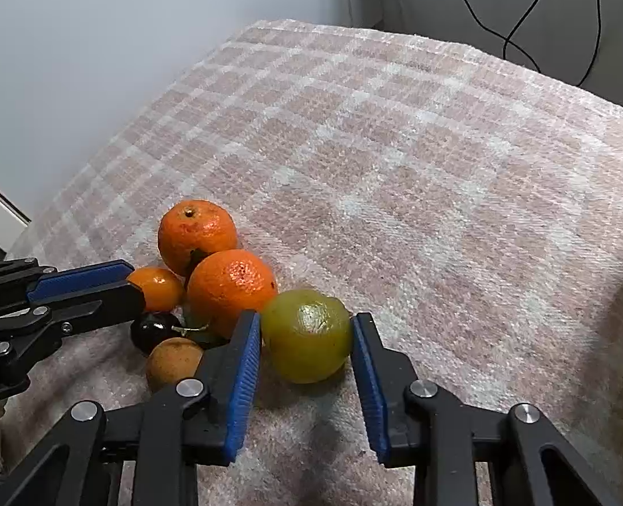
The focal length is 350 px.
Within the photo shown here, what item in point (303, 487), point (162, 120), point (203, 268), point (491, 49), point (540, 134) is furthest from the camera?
point (491, 49)

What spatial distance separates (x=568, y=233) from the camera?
0.131 metres

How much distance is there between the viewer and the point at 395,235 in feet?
0.512

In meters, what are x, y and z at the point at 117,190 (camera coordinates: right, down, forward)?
(-0.145, -0.045, 0.233)

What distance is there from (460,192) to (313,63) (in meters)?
0.168

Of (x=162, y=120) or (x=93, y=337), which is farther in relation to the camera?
(x=162, y=120)

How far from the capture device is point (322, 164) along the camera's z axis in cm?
19.0

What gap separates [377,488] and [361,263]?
0.094 metres

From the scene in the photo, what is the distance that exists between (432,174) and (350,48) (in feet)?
0.500

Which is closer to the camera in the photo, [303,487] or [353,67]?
[303,487]

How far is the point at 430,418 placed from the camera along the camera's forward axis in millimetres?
72

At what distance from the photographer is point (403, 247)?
5.98 inches

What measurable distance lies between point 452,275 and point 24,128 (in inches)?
14.38

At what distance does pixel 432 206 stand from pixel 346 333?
78 millimetres

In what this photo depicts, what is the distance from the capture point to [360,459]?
11.1 centimetres

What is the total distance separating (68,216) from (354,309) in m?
0.243

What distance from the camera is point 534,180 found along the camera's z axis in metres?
0.149

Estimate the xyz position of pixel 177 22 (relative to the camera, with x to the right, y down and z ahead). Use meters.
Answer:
(-0.142, -0.245, 0.297)

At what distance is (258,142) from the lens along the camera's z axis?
216 millimetres

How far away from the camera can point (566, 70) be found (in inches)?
14.14

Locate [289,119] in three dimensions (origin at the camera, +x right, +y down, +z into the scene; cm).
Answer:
(-1.4, -8.8, 21.9)

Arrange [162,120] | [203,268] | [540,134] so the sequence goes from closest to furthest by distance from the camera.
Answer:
[203,268], [540,134], [162,120]

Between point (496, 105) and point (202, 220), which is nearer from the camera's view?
point (202, 220)
